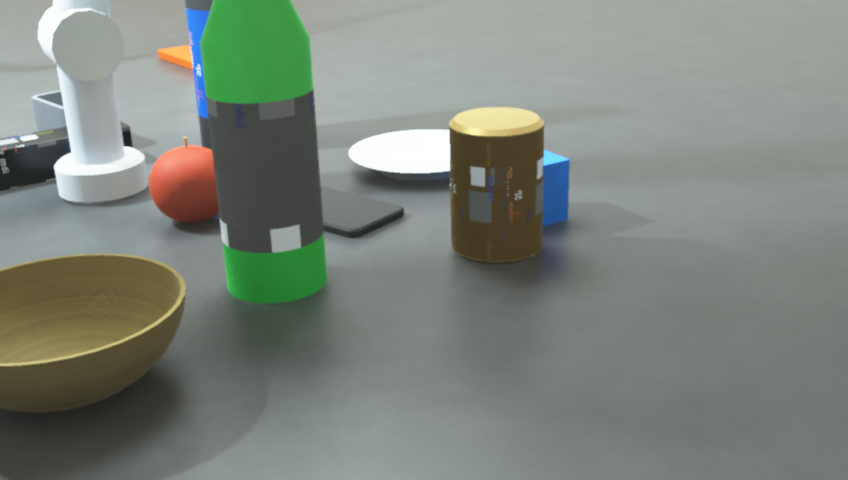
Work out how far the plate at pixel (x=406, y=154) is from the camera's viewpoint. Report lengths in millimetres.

1050 mm

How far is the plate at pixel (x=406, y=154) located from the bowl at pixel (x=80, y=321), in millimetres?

456 mm

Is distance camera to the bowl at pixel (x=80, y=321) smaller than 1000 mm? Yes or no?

yes

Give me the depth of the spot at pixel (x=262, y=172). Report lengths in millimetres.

691 mm

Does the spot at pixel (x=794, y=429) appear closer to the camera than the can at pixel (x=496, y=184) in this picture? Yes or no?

yes

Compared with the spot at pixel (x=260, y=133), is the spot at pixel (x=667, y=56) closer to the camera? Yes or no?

no

